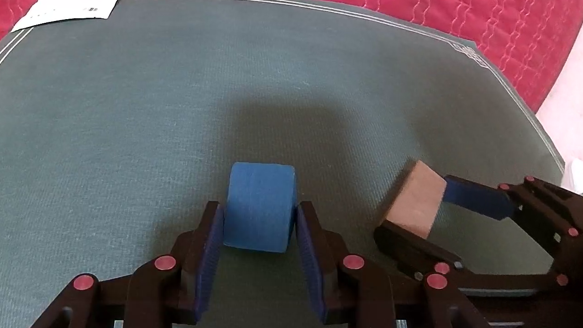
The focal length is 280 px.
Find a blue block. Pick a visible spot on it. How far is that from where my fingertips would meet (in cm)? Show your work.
Where the fingertips would meet: pixel (261, 209), depth ≈ 13.1 cm
Blue block: pixel (261, 193), depth ≈ 11.8 cm
Forward = object depth - fingertip depth = 11.8 - 13.1 = -1.3 cm
Right of the fingertips ≈ 0.0 cm
Down from the fingertips ≈ -1.0 cm
Distance = √(forward² + right² + down²) = √((-1.3)² + 0.0² + (-1.0)²) = 1.6 cm
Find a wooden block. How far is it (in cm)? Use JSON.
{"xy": [413, 209], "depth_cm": 13.8}
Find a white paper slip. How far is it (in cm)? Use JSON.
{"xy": [83, 3], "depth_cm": 27.3}
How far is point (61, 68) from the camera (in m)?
0.196
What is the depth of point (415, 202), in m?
0.141
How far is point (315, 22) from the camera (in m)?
0.318
